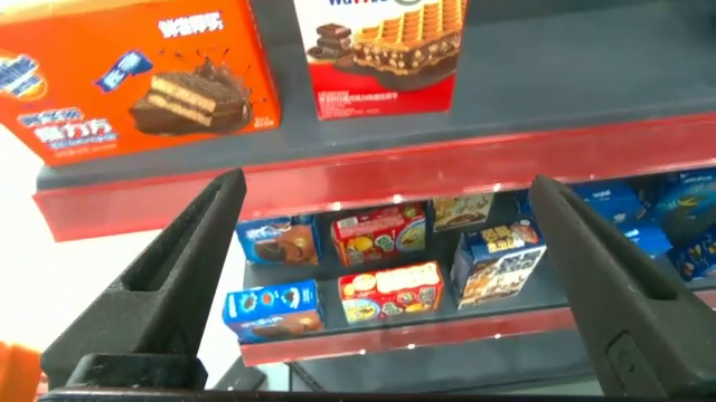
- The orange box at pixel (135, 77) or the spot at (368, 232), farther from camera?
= spot at (368, 232)
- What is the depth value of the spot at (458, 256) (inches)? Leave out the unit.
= 19.7
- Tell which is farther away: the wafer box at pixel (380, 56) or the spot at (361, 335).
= spot at (361, 335)
